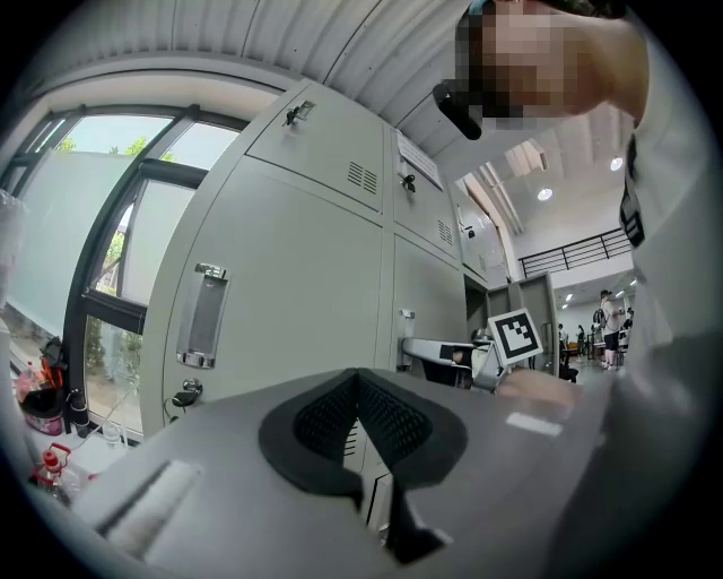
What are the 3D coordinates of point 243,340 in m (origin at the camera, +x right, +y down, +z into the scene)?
(-0.123, 0.059, 0.158)

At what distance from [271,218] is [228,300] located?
11.5cm

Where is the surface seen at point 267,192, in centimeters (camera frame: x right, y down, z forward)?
(-12.6, -13.0, 20.2)

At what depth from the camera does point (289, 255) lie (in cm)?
20.6

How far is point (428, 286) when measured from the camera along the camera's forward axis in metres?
0.35

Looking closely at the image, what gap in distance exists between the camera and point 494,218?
441.0 centimetres

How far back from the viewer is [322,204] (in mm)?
247

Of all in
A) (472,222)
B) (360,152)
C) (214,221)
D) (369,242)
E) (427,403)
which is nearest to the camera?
(427,403)

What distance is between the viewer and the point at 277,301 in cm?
18.7

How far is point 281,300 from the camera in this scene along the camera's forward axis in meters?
0.19

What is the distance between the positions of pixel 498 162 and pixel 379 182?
17.000 feet

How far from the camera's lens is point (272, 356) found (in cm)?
17.1

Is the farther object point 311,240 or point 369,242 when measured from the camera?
point 369,242

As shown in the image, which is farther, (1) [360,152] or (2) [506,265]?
(2) [506,265]

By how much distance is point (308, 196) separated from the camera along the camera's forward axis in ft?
0.78

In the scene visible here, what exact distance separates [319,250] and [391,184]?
0.860 ft

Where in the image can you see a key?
(185, 392)
